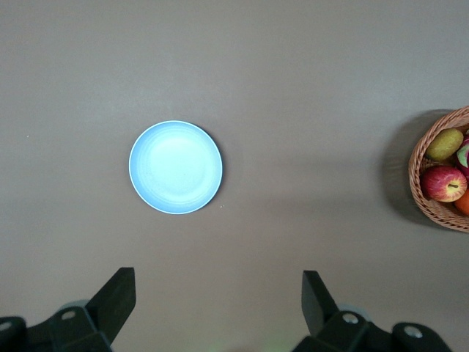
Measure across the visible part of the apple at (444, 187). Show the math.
Actual size ≈ 6.9 cm
Opposite edges: (444, 166), (444, 202)
Apparent size = 202 - 166 = 36 px
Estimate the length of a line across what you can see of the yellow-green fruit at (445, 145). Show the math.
Actual size ≈ 4.3 cm
Opposite edges: (436, 136), (453, 153)
Apparent size = sqrt((453 - 436)^2 + (153 - 136)^2) = 24 px
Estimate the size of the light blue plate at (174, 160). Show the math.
Actual size ≈ 19.7 cm
Opposite edges: (175, 121), (175, 213)
Apparent size = 213 - 121 = 92 px
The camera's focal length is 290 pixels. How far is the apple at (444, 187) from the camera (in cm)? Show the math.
Distance = focal length * actual size / apparent size = 290 * 6.9 / 36 = 55.6 cm
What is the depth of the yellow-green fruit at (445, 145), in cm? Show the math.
Distance = focal length * actual size / apparent size = 290 * 4.3 / 24 = 52.0 cm
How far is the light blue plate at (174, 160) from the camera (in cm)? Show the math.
Distance = focal length * actual size / apparent size = 290 * 19.7 / 92 = 62.1 cm
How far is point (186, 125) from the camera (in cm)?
59.1
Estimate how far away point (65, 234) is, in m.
0.659
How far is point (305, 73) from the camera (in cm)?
58.3
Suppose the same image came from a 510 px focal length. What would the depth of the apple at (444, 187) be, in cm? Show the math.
Distance = focal length * actual size / apparent size = 510 * 6.9 / 36 = 97.8 cm
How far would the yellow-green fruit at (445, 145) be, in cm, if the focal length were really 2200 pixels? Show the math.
Distance = focal length * actual size / apparent size = 2200 * 4.3 / 24 = 394.2 cm
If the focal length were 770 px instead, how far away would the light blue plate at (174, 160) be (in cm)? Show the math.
Distance = focal length * actual size / apparent size = 770 * 19.7 / 92 = 164.9 cm
